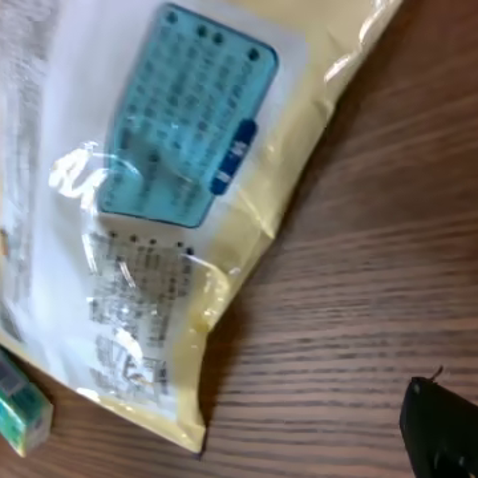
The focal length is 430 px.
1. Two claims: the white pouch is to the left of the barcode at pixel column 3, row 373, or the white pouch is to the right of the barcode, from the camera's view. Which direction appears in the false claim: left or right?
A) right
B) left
B) left
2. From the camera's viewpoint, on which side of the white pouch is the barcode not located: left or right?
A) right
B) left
A) right
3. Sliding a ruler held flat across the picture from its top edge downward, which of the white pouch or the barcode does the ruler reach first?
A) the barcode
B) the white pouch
B) the white pouch
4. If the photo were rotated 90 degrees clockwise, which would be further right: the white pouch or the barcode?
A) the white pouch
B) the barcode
A) the white pouch
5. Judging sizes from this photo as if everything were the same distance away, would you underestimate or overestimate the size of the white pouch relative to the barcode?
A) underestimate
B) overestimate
B) overestimate
